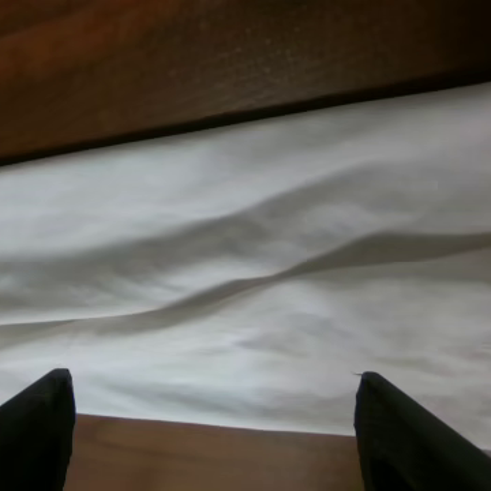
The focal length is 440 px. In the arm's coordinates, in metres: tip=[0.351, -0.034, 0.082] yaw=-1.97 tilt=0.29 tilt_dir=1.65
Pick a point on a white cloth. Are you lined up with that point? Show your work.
White cloth: at (400, 237)
Spot straight below the gripper: (279, 210)
Gap right in the image ≈ 0.045 m
Gap up in the image ≈ -0.004 m
Image right, in the arm's axes = (cos(yaw), sin(yaw)) = (cos(-1.97), sin(-1.97)) = (-0.389, -0.921)
Image up, in the arm's axes = (-sin(yaw), cos(yaw)) = (0.921, -0.389)
Move = gap right × image right + gap up × image up = 0.045 × (-0.389, -0.921) + (-0.004) × (0.921, -0.389) = (-0.021, -0.040) m
New position = tip + move = (0.351, -0.034) + (-0.021, -0.040) = (0.330, -0.074) m
Length of the move = √((-0.021)² + (-0.040)²) = 0.045 m
Lined up (within 0.02 m)? 0.045 ≥ 0.02, so no
